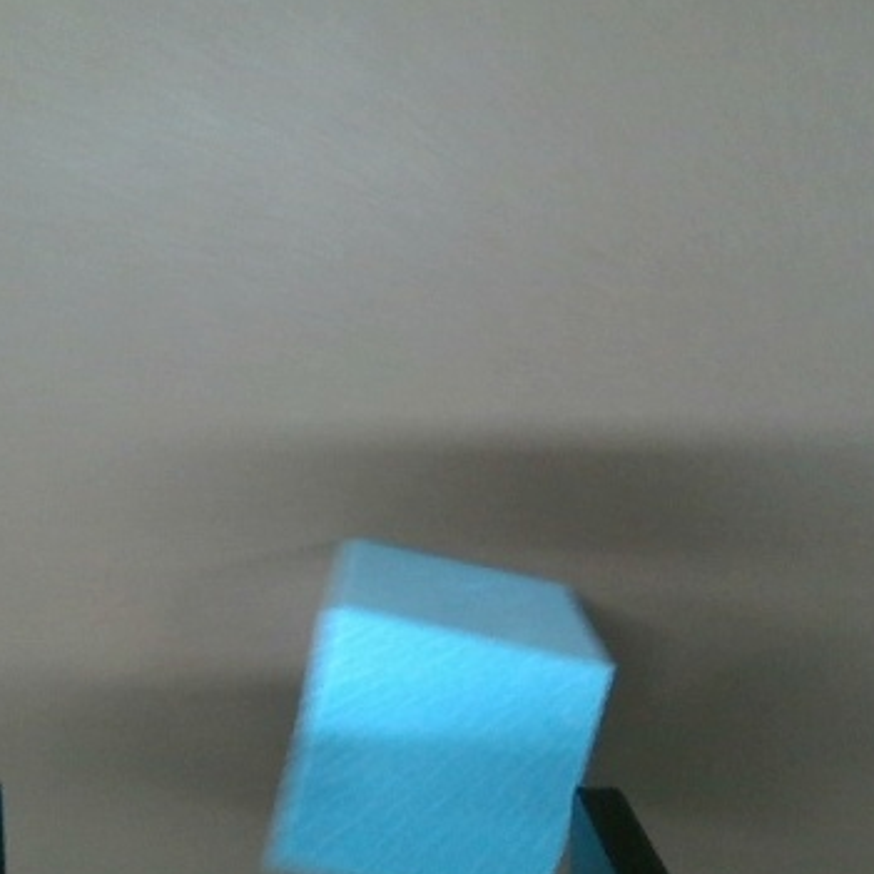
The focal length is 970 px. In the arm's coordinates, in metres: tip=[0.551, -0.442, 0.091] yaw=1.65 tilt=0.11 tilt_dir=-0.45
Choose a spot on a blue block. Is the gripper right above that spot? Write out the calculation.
Blue block: pixel (441, 733)
Spot straight below the gripper: (304, 741)
Offset right in the picture ≈ 0.027 m
Offset up in the picture ≈ 0.002 m
Picture right, in the arm's axes = (cos(yaw), sin(yaw)) = (cos(1.65), sin(1.65)) = (-0.079, 0.997)
Picture up, in the arm's axes = (-sin(yaw), cos(yaw)) = (-0.997, -0.079)
Move = offset right · picture right + offset up · picture up = 0.027 · (-0.079, 0.997) + 0.002 · (-0.997, -0.079) = (-0.004, 0.027) m
Goal = tip + move = (0.551, -0.442) + (-0.004, 0.027) = (0.547, -0.415) m
Length of the move = √((-0.004)² + 0.027²) = 0.027 m
Lined up (within 0.02 m)? 0.027 ≥ 0.02, so no
